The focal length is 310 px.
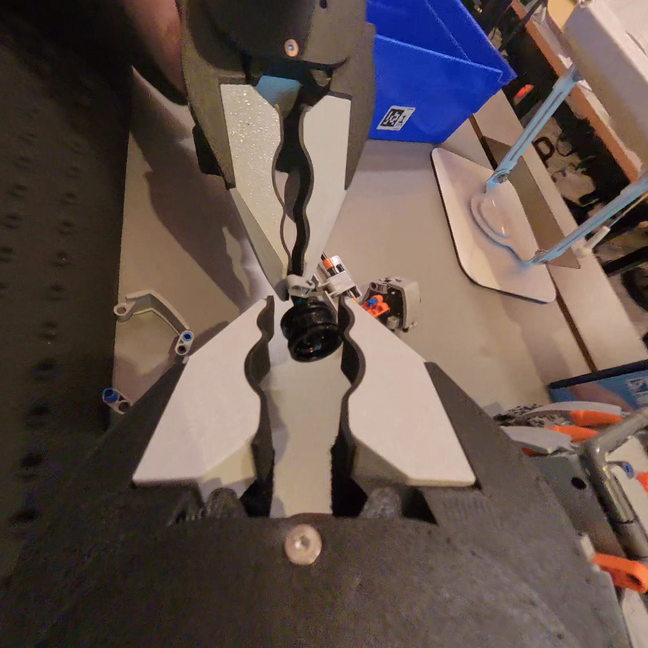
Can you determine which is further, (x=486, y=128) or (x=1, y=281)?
(x=486, y=128)

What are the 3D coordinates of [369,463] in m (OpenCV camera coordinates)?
(0.010, 0.031, 0.069)

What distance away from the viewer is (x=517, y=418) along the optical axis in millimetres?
235

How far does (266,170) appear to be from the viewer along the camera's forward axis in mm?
148

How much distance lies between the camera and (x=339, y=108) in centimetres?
15.5

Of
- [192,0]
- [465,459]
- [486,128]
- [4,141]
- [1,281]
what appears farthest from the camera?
[486,128]

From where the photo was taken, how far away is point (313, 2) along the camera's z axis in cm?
13.5

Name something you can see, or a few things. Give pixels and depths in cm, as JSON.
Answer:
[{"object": "grey connector", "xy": [299, 285], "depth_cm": 15.6}, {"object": "black wheel hub", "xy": [308, 333], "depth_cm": 15.4}]

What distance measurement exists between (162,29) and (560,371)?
462 mm

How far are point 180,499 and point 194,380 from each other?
3.3 centimetres

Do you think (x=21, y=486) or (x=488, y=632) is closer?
(x=488, y=632)

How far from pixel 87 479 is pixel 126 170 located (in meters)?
0.241

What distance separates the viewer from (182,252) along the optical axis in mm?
221

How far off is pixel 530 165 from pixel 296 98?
23.32 inches

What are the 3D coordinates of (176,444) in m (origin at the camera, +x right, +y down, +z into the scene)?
(-0.033, 0.027, 0.066)

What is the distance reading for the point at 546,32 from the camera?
1733 mm

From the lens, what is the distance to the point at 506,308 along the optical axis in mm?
374

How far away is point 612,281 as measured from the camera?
249.9cm
